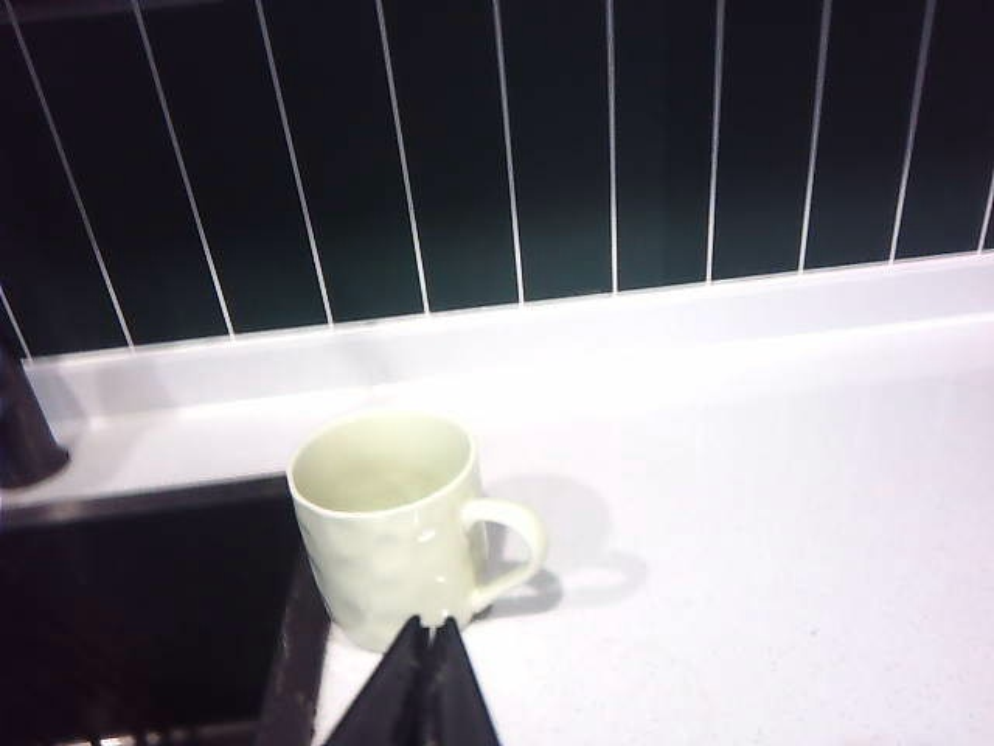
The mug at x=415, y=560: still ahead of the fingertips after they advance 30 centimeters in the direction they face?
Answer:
Nope.
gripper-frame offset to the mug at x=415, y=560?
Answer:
1.4 inches to the left / 6.0 inches down / 6.3 inches forward.
